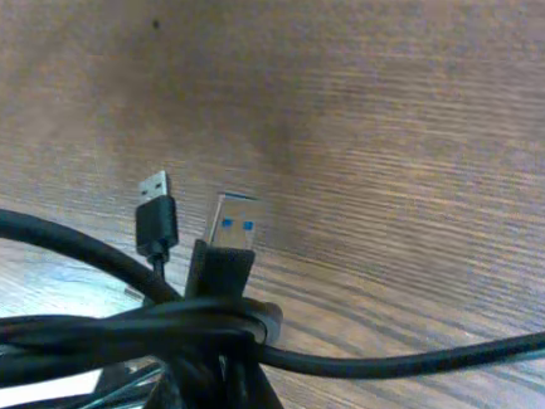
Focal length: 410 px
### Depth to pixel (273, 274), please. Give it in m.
0.164 meters

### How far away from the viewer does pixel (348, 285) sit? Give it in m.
0.154 meters

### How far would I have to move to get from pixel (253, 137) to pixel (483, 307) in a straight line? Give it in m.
0.102 meters

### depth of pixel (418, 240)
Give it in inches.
5.8 inches

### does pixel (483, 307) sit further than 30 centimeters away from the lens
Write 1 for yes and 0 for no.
0

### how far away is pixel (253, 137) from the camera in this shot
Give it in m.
0.170 meters

